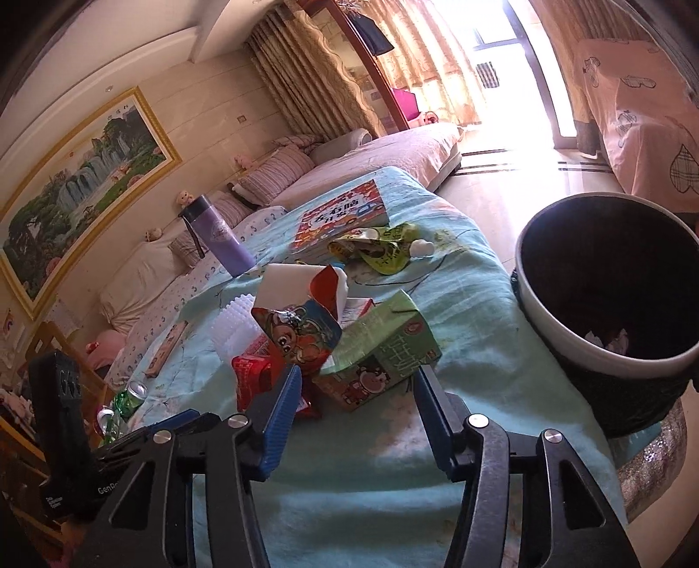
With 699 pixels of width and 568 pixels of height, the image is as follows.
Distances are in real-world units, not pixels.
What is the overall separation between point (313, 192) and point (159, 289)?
142.5 centimetres

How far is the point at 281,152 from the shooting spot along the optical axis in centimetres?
219.6

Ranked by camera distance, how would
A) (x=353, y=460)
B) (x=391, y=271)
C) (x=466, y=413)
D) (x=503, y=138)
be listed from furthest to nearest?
(x=503, y=138), (x=391, y=271), (x=353, y=460), (x=466, y=413)

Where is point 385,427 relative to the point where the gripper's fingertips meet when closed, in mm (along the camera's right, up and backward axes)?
(20, -50, -37)

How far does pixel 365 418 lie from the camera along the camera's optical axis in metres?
0.180

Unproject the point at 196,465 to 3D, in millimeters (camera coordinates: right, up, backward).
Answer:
(-50, -52, -62)

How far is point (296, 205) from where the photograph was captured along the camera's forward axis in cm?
172.5

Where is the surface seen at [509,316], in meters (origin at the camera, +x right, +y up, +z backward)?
(0.109, -0.011, -0.168)

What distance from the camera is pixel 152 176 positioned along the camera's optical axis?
1.696 metres

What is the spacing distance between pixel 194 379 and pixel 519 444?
1.323ft

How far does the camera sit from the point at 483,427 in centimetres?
7.1

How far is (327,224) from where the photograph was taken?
0.422 m

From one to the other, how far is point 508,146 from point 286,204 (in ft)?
6.249

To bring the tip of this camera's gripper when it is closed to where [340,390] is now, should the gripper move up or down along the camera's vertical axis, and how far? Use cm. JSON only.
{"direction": "down", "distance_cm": 2.7}

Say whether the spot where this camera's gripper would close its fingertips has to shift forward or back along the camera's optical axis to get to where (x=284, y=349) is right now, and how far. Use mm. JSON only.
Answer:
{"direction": "forward", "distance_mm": 35}

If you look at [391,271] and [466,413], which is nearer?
[466,413]

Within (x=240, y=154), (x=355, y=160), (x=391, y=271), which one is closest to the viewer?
(x=391, y=271)

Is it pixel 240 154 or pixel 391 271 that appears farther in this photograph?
pixel 240 154

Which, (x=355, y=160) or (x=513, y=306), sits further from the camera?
(x=355, y=160)

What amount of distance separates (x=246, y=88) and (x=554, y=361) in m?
3.312

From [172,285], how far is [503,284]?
84.92 inches

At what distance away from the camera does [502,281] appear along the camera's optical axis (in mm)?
200

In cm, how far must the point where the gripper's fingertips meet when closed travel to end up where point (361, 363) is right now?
4.9

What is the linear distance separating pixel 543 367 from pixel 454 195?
1.587 metres

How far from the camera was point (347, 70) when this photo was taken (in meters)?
1.928

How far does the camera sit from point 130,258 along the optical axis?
160.0cm

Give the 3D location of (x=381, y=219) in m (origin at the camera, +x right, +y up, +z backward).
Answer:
(0.036, 0.112, -0.362)
